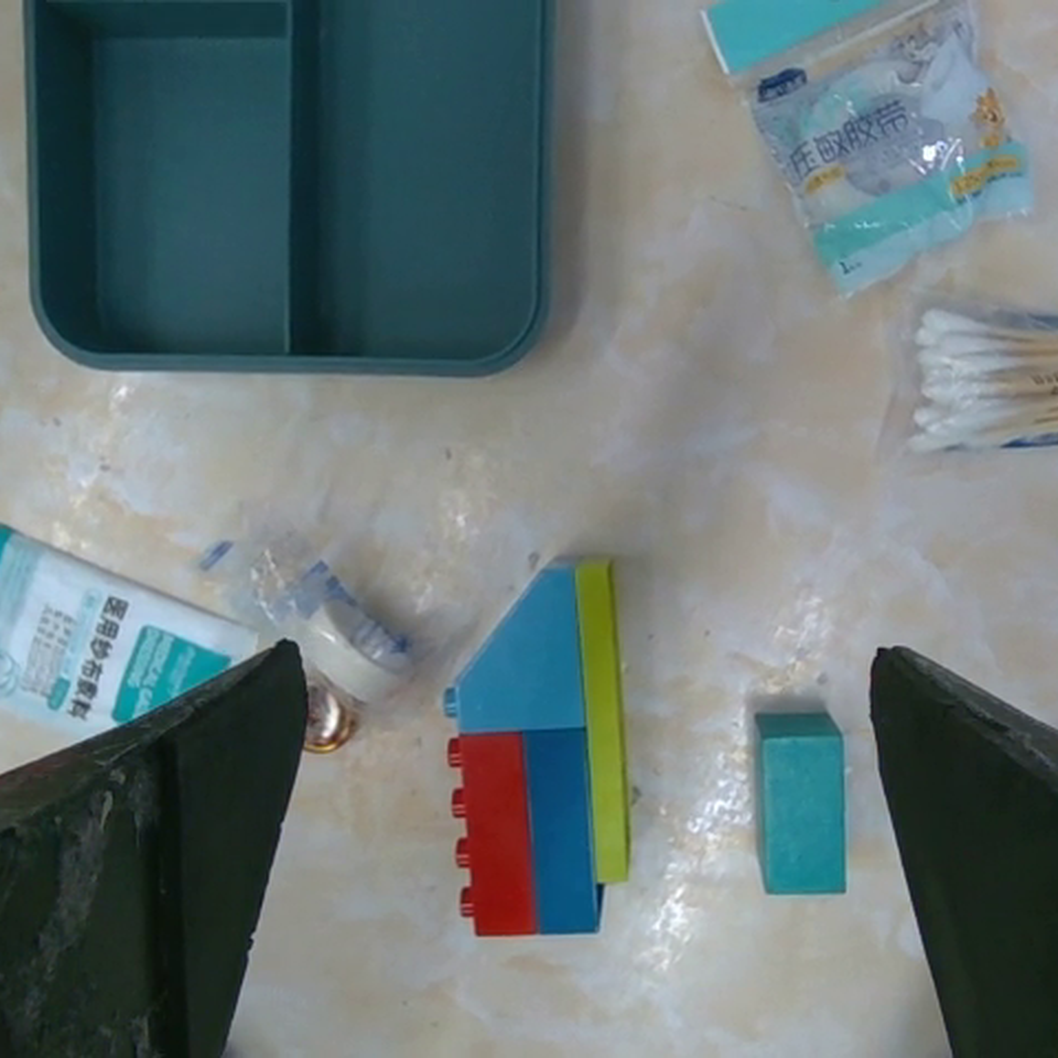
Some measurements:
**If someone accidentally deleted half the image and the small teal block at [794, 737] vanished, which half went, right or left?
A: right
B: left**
A: right

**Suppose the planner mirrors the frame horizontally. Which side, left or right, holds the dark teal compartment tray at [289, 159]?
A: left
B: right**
B: right

